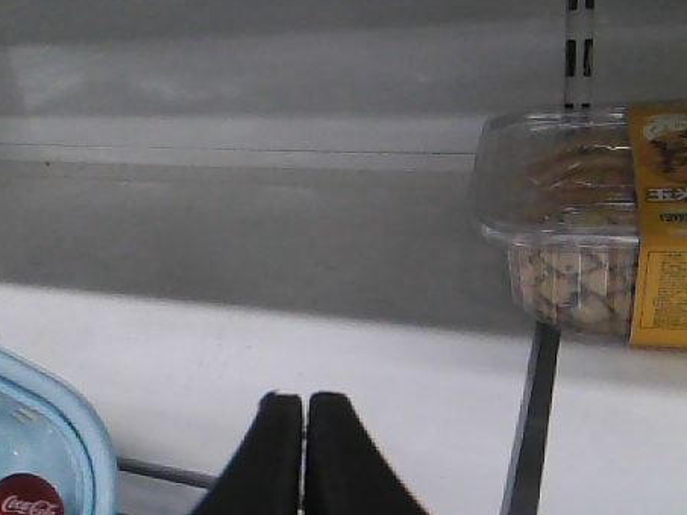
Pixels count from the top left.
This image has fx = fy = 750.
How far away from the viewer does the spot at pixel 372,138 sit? 65.8 cm
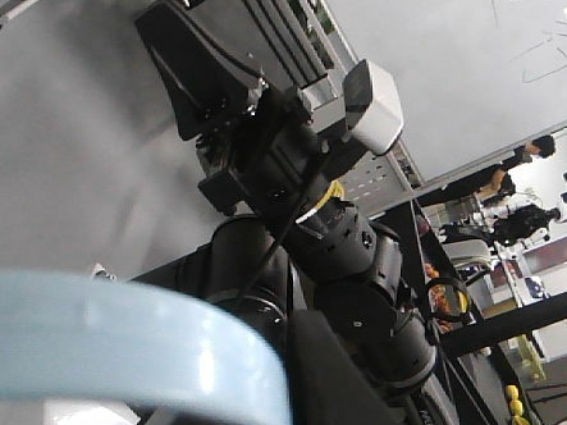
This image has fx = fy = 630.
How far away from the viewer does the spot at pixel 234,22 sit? 195.2 cm
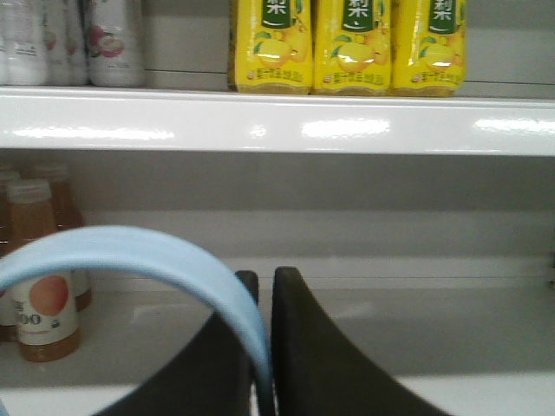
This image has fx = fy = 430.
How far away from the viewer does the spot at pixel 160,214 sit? 62.1 cm
